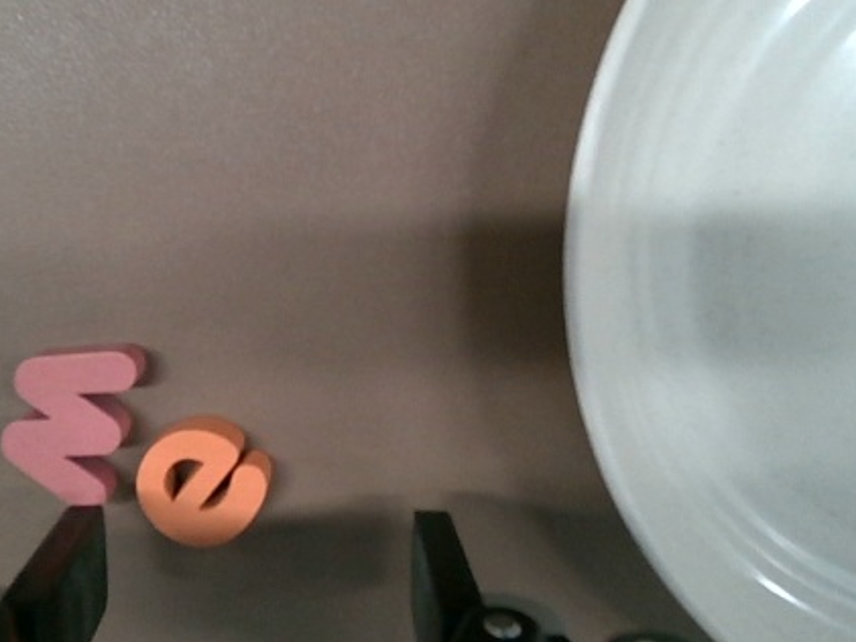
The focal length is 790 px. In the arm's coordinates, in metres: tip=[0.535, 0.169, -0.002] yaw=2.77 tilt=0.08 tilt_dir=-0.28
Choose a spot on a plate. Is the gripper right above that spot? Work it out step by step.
Plate: at (763, 285)
Spot straight below the gripper: (265, 538)
Gap right in the image ≈ 0.096 m
Gap up in the image ≈ 0.057 m
Image right, in the arm's axes = (cos(yaw), sin(yaw)) = (cos(2.77), sin(2.77)) = (-0.932, 0.363)
Image up, in the arm's axes = (-sin(yaw), cos(yaw)) = (-0.363, -0.932)
Move = gap right · image right + gap up · image up = 0.096 · (-0.932, 0.363) + 0.057 · (-0.363, -0.932) = (-0.110, -0.018) m
New position = tip + move = (0.535, 0.169) + (-0.110, -0.018) = (0.425, 0.151) m
Distance to move = √((-0.110)² + (-0.018)²) = 0.111 m
Lined up (within 0.02 m)? 0.111 ≥ 0.02, so no
